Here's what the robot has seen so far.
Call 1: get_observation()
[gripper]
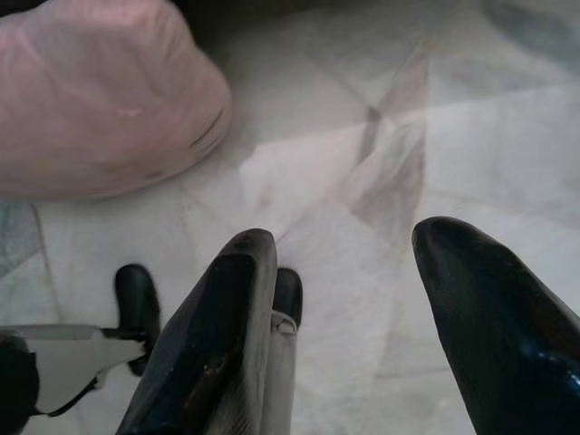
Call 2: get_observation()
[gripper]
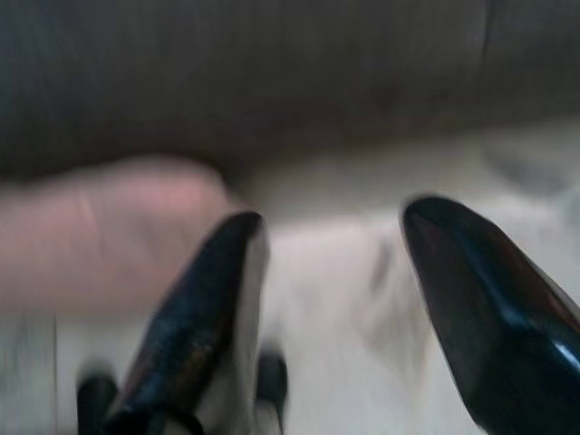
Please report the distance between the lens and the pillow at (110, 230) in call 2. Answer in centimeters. 36.9
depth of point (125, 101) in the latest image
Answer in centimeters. 30.8
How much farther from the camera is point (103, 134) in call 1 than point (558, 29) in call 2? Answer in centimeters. 6.1
